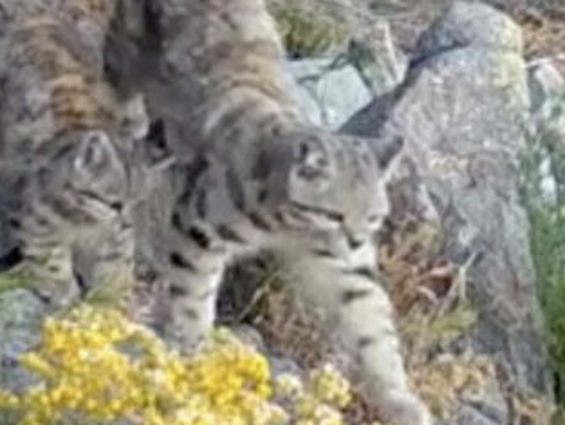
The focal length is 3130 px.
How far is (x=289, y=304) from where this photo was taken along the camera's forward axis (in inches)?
323

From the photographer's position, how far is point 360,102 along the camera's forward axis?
9.62 m

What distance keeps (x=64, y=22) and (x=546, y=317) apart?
160 centimetres

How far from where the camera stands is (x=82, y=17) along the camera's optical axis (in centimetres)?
941

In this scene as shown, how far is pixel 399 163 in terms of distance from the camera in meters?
8.53

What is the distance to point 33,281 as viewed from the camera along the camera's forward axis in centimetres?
777

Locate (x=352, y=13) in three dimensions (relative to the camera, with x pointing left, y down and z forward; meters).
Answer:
(-0.23, -0.65, 10.23)

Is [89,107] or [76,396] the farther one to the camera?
[89,107]

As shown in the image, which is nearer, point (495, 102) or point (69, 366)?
point (69, 366)

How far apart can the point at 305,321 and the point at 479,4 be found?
2496mm

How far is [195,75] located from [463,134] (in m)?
1.15

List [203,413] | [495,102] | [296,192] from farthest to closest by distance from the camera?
[495,102] > [296,192] > [203,413]

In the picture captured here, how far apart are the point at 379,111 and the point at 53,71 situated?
122 cm

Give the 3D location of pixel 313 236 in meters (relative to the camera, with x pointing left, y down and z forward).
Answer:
(-0.08, 0.06, 7.91)

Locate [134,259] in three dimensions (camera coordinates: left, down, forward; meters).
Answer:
(0.38, 0.12, 8.12)

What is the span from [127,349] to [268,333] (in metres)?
1.21

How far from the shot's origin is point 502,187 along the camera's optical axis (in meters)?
9.26

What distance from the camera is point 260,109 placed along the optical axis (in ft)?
27.2

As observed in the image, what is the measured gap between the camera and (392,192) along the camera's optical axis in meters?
8.89

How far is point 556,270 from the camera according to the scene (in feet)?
29.0

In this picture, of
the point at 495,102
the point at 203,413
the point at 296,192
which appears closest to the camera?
the point at 203,413

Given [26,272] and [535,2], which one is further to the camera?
[535,2]

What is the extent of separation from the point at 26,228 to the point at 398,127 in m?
1.62
